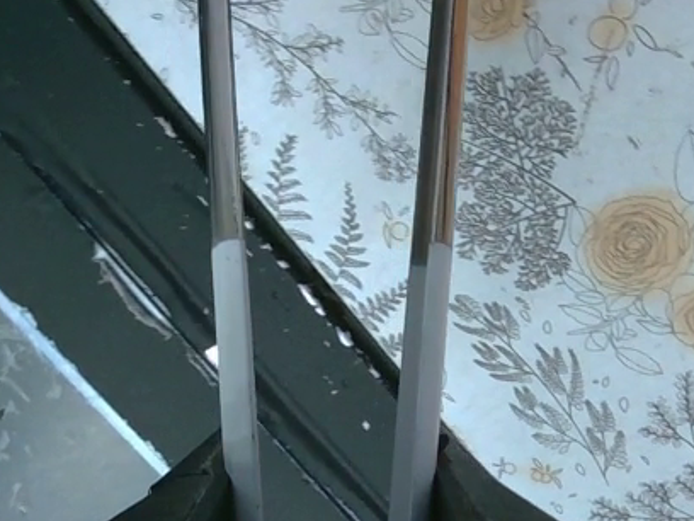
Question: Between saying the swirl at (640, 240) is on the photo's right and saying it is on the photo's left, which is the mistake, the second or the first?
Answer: the second

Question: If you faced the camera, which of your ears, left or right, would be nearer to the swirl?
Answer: left

